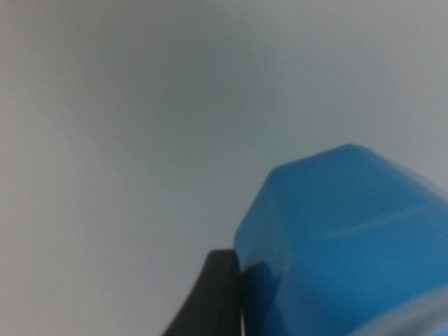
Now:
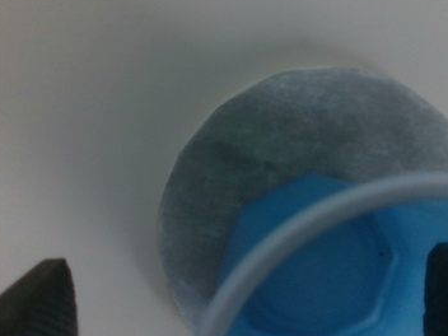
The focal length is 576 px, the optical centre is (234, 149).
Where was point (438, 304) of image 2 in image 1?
on the gripper
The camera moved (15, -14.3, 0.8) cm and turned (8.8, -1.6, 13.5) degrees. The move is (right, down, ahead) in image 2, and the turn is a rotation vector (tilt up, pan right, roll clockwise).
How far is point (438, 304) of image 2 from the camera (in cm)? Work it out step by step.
Same point in image 1: it moves with the camera, so can't triangulate
Depth ~ 11.1 cm
